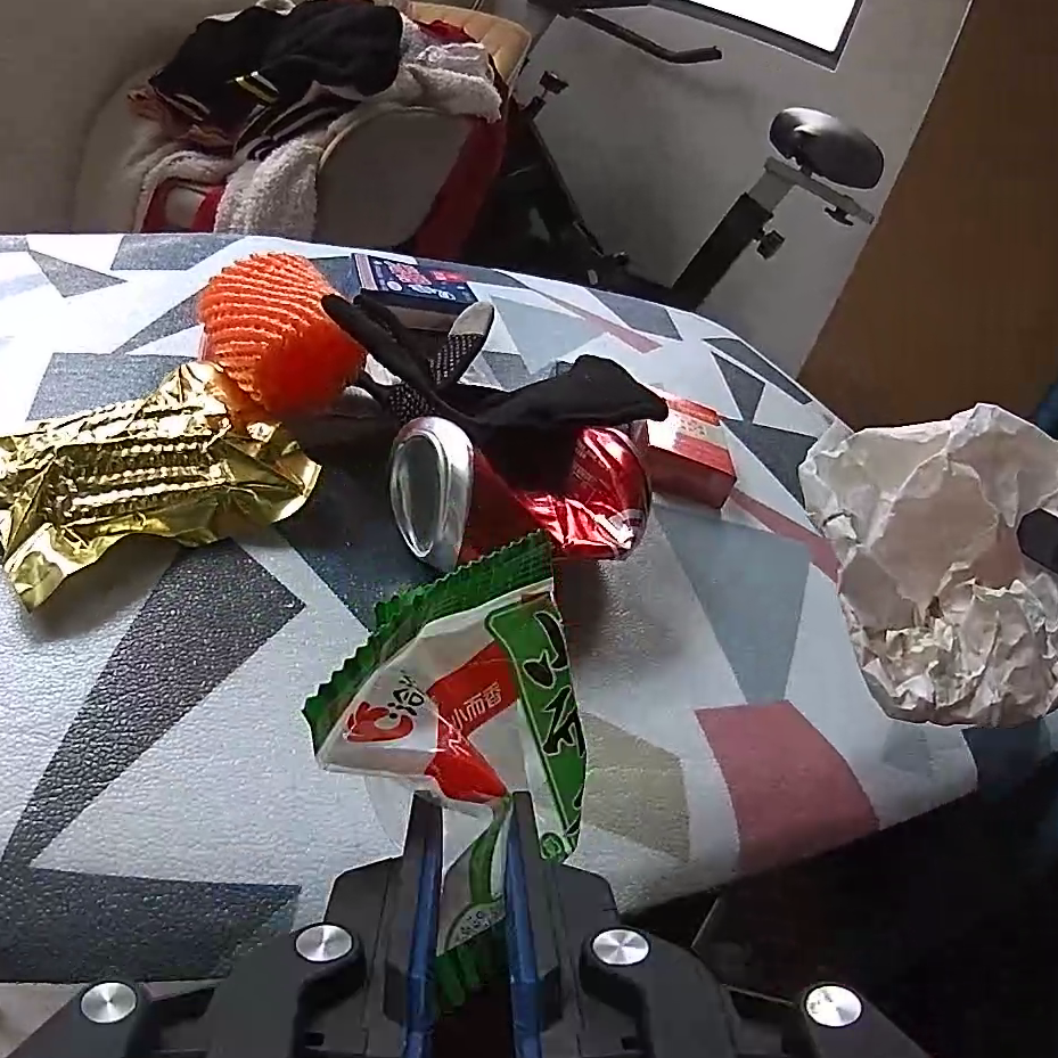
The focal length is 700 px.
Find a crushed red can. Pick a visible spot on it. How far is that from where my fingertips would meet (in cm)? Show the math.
Where the fingertips would meet: pixel (465, 812), depth ~ 13.1 cm
Crushed red can: pixel (456, 507), depth ~ 23.9 cm
Ahead = object depth - fingertip depth = 23.9 - 13.1 = 10.8 cm
Right of the fingertips ~ -0.3 cm
Down from the fingertips ~ -7.7 cm
Total distance = sqrt(ahead**2 + right**2 + down**2) = sqrt(10.8**2 + (-0.3)**2 + (-7.7)**2) = 13.3 cm
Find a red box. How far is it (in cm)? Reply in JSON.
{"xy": [683, 450], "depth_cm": 37.2}
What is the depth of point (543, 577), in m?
0.137
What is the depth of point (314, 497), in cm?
29.2
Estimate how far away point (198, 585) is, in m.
0.240
